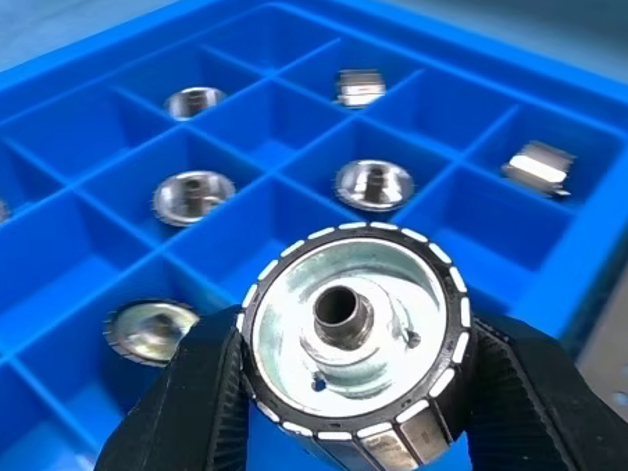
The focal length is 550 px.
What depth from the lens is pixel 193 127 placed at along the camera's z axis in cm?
23.2

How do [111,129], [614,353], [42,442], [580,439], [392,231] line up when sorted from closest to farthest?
[580,439] → [392,231] → [42,442] → [614,353] → [111,129]

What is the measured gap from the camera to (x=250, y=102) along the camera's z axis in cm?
25.1

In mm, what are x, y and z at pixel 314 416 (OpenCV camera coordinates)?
(0, 26, 78)

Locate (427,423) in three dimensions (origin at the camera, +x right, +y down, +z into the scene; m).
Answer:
(0.016, 0.026, 0.076)

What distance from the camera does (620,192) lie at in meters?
0.194

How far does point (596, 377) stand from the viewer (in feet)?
0.642

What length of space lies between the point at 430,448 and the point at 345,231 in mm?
37

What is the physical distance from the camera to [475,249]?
0.745 feet

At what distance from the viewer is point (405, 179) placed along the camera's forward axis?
0.745 feet

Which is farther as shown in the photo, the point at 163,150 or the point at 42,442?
the point at 163,150

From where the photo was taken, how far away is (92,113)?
0.244m

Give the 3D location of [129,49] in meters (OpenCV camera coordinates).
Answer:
(-0.083, -0.084, 0.247)

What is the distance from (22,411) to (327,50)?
20.6 cm

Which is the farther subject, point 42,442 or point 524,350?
point 42,442

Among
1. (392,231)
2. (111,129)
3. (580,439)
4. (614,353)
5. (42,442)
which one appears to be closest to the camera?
(580,439)

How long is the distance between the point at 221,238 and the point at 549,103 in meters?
0.149

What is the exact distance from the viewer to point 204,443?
6.2cm

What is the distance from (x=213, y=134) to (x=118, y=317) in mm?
103

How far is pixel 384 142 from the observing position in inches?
9.23

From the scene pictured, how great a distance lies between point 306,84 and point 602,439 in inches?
9.11

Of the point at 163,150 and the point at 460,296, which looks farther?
the point at 163,150

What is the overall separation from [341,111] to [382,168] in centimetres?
3.2
